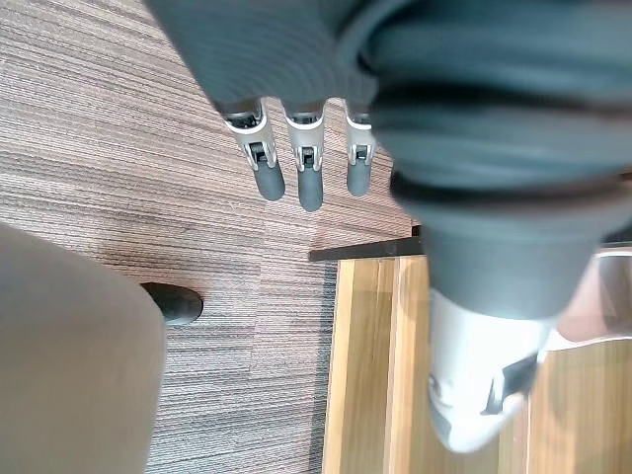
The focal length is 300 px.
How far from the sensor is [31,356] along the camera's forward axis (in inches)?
3.94

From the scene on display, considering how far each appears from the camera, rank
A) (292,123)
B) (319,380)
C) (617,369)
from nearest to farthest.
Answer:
(292,123)
(617,369)
(319,380)

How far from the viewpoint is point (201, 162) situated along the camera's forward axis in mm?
552

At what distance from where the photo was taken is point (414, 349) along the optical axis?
0.384 m

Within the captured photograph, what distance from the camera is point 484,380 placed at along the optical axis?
0.073 m

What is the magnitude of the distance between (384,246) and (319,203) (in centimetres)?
23.3

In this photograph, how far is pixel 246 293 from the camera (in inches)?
22.70

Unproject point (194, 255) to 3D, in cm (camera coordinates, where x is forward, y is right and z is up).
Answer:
(53.9, -23.6, -1.7)

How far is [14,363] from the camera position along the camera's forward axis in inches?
3.72

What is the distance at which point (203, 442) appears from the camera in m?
0.530

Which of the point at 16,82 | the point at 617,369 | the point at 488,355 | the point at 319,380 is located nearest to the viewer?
the point at 488,355

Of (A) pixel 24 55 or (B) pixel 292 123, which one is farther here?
(A) pixel 24 55

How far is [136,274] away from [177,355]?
0.513 ft

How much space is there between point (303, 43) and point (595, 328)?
0.264m

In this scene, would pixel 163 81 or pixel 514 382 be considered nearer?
pixel 514 382

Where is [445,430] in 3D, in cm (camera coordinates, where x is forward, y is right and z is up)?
(8.6, 3.5, -5.3)

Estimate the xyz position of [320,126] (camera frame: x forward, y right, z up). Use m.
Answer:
(0.145, -0.002, 0.058)

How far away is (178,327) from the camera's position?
0.522 metres

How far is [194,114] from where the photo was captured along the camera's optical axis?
55.0 cm

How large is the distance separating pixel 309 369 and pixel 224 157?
1.514 ft

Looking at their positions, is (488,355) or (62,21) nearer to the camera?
(488,355)

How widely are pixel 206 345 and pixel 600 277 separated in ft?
1.801
